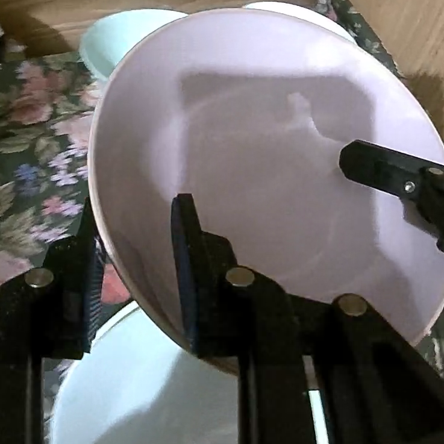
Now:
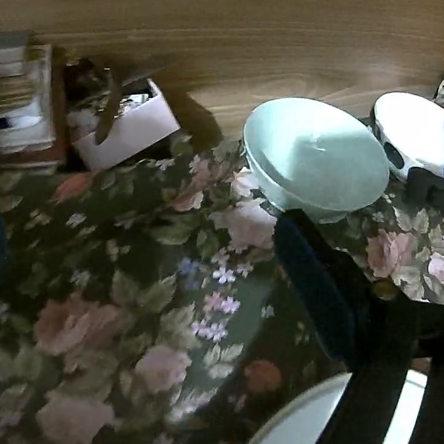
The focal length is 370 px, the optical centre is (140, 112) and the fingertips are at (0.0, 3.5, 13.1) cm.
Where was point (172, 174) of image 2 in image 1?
out of view
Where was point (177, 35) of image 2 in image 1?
out of view
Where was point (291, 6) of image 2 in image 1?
out of view
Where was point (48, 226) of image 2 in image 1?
out of view
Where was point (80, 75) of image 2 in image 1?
out of view
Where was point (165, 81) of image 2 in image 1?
[4, 3]
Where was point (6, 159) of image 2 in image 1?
out of view
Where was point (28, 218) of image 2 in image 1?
out of view
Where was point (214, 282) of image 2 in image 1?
[53, 185]
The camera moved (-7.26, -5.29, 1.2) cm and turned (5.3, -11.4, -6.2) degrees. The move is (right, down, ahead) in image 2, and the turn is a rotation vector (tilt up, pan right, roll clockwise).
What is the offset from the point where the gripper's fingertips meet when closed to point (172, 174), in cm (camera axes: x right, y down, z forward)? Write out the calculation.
In image 1: out of view, so can't triangulate
Estimated depth ~ 26.5 cm
Right of the camera = (x - centre x) * depth / focal length = (172 - 140) * 26.5 / 370 = 2.3 cm
Down from the camera = (y - centre y) * depth / focal length = (174 - 112) * 26.5 / 370 = 4.4 cm
Offset = (right, down, depth) - fingertips = (2.3, 4.4, 26.5) - (0.0, 3.5, 13.1) = (2.3, 0.9, 13.4) cm
Between the fingers? no
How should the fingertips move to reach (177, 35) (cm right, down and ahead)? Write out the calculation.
In image 1: out of view, so can't triangulate
Estimated depth ~ 29.7 cm
Right of the camera = (x - centre x) * depth / focal length = (177 - 140) * 29.7 / 370 = 3.0 cm
Down from the camera = (y - centre y) * depth / focal length = (35 - 112) * 29.7 / 370 = -6.2 cm
Offset = (right, down, depth) - fingertips = (3.0, -6.2, 29.7) - (0.0, 3.5, 13.1) = (3.0, -9.7, 16.6) cm
Between the fingers? no
